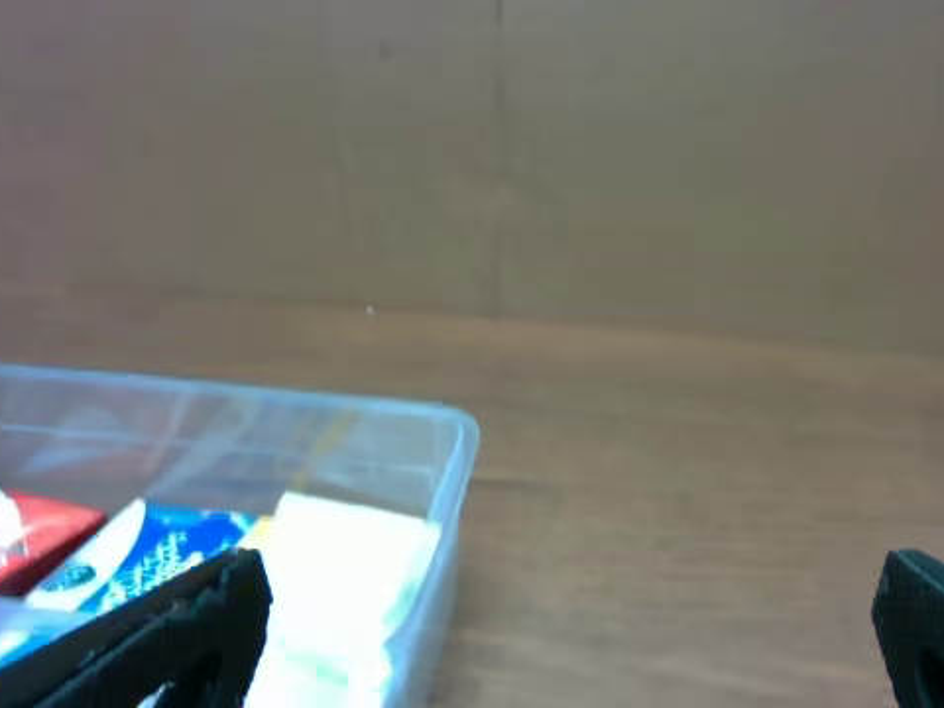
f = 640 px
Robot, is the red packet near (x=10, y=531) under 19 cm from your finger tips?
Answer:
No.
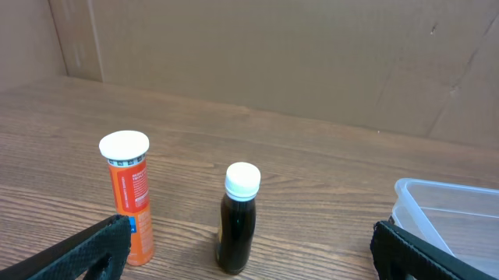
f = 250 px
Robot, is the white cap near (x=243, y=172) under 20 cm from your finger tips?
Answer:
Yes.
